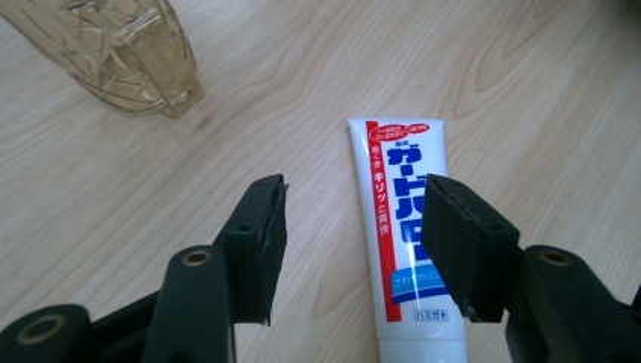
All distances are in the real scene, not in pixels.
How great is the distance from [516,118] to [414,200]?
4.21 inches

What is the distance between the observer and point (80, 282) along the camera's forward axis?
0.183m

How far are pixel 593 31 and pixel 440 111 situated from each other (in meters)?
0.141

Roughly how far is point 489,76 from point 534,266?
203 mm

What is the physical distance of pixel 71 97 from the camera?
0.226 meters

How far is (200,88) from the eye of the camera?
0.226 metres

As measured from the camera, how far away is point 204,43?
9.52 inches

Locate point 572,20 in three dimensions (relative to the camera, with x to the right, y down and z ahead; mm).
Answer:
(191, -122, 247)

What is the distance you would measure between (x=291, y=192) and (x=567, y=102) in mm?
197

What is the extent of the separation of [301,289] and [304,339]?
0.025 meters

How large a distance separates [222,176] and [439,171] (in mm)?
129

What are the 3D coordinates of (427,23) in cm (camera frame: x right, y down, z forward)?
(8.0, -12.0, 24.7)

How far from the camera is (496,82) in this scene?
22.7cm

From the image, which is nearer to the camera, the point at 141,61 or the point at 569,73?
the point at 141,61

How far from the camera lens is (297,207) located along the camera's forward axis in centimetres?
19.7

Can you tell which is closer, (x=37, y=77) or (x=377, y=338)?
(x=377, y=338)

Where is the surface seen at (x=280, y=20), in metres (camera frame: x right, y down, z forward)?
(-0.031, -0.123, 0.248)

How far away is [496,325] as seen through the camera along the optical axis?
0.563ft

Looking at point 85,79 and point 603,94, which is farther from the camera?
point 603,94

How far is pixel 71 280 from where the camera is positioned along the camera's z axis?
7.21 inches

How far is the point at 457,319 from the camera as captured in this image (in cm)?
14.6

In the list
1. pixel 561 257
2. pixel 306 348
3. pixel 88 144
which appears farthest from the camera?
pixel 88 144

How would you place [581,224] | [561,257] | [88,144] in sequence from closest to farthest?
[561,257]
[581,224]
[88,144]
